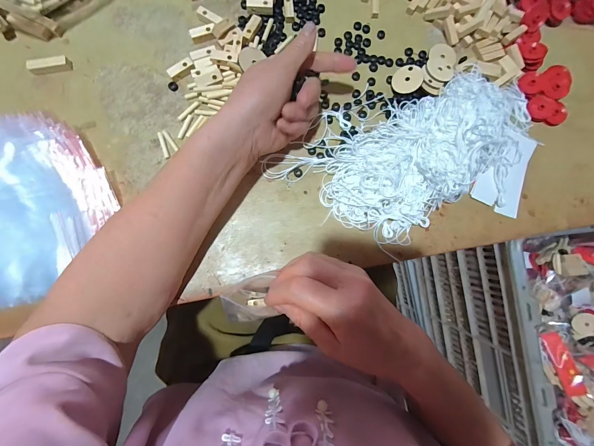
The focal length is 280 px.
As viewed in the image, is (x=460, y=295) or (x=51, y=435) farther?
(x=460, y=295)

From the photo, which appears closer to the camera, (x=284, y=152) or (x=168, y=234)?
(x=168, y=234)

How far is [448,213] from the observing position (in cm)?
32.3

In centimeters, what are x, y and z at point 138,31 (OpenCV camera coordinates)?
(-18.4, -22.2, 32.0)

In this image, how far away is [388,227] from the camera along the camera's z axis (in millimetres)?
314

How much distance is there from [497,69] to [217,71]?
0.34 metres

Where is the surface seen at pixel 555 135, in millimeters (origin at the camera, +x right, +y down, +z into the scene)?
(313, -106, 333)

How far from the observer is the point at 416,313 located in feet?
2.48

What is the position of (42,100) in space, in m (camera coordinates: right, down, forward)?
(-0.284, -0.136, 0.307)

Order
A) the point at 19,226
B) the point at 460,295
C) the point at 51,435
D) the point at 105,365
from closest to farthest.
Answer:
the point at 51,435
the point at 105,365
the point at 19,226
the point at 460,295

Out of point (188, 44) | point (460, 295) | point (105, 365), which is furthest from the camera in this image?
point (460, 295)

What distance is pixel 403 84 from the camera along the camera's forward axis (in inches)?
12.75

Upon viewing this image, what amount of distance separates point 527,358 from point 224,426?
0.43m

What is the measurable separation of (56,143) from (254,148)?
21.7 cm

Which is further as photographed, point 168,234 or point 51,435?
point 168,234

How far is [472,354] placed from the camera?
0.55 metres

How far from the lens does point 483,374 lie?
52.2 cm

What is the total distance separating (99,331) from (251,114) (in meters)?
0.22

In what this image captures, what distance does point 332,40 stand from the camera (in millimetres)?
337

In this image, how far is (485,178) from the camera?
1.069 ft

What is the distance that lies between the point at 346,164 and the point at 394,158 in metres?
0.05

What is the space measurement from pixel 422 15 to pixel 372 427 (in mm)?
469

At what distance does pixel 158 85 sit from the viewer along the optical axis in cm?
31.7
